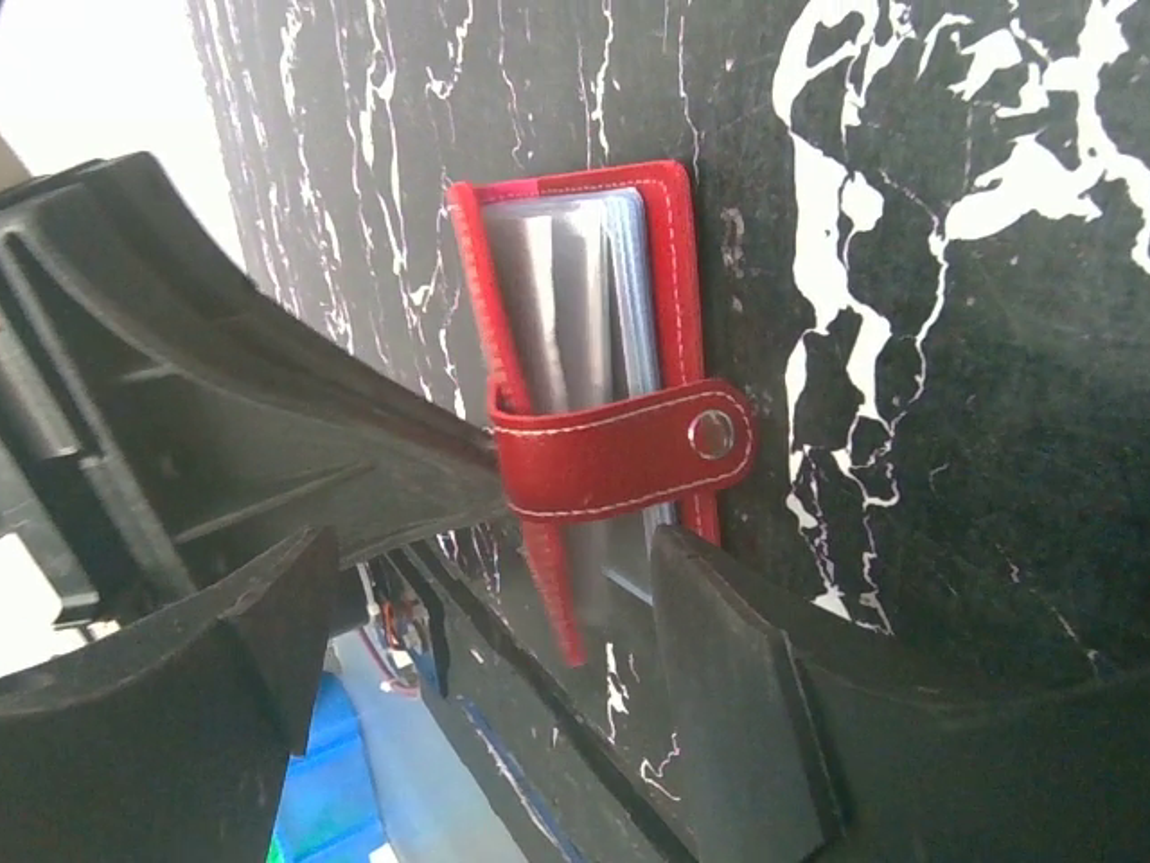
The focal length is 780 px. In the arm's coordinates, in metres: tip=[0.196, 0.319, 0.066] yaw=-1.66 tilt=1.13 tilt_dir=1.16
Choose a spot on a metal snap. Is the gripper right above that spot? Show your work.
Metal snap: at (710, 432)
Spot straight below the gripper: (572, 512)
Offset right in the image ≈ 0.006 m
Offset up in the image ≈ 0.014 m
Image right, in the arm's axes = (cos(yaw), sin(yaw)) = (cos(-1.66), sin(-1.66)) = (-0.089, -0.996)
Image up, in the arm's axes = (-sin(yaw), cos(yaw)) = (0.996, -0.089)
Move = offset right × image right + offset up × image up = 0.006 × (-0.089, -0.996) + 0.014 × (0.996, -0.089) = (0.013, -0.007) m
Goal = tip + move = (0.196, 0.319) + (0.013, -0.007) = (0.209, 0.312) m
Length of the move = √(0.013² + (-0.007)²) = 0.015 m
Lined up (within 0.02 m)? 0.015 < 0.02, so yes
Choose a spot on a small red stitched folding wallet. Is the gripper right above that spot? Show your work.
Small red stitched folding wallet: at (645, 450)
Spot straight below the gripper: (572, 512)
Offset right in the image ≈ 0.002 m
Offset up in the image ≈ 0.011 m
Image right, in the arm's axes = (cos(yaw), sin(yaw)) = (cos(-1.66), sin(-1.66)) = (-0.089, -0.996)
Image up, in the arm's axes = (-sin(yaw), cos(yaw)) = (0.996, -0.089)
Move = offset right × image right + offset up × image up = 0.002 × (-0.089, -0.996) + 0.011 × (0.996, -0.089) = (0.011, -0.003) m
Goal = tip + move = (0.196, 0.319) + (0.011, -0.003) = (0.207, 0.316) m
Length of the move = √(0.011² + (-0.003)²) = 0.011 m
Lined up (within 0.02 m)? 0.011 < 0.02, so yes
